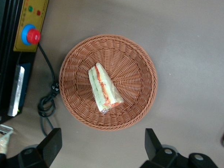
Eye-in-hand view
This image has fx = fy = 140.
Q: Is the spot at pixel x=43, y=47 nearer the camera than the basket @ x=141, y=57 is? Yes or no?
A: No
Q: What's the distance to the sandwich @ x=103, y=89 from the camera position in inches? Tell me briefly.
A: Maybe 14.9 inches.
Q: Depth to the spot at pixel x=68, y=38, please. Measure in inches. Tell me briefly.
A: About 18.0 inches from the camera.
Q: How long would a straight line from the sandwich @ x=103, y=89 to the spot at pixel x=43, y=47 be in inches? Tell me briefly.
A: About 10.2 inches apart.
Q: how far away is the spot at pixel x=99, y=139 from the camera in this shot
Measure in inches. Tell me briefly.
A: 20.5 inches, roughly.
